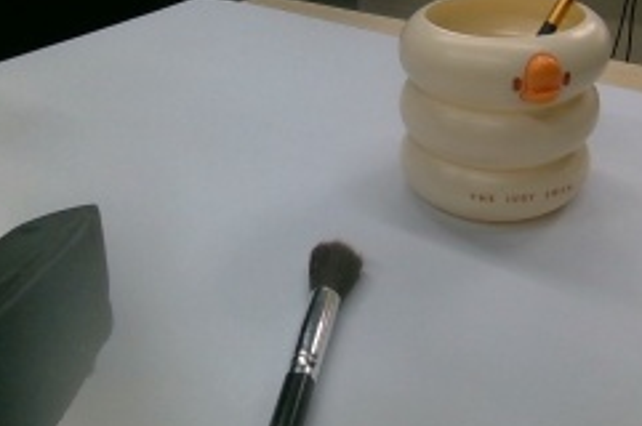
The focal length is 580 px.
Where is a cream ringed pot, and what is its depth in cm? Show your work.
Location: (502, 105)
Edges: (400, 105), (598, 105)
Span in pixels = 598 - 400 = 198 px
True span ≈ 9.7 cm
Distance from the camera = focal length × true span / span in pixels = 580 × 9.7 / 198 = 28.4 cm
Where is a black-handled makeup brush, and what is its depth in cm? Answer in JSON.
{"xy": [302, 376], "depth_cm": 22.4}
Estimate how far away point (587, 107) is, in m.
0.280
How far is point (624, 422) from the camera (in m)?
0.208
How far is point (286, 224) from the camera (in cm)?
32.2
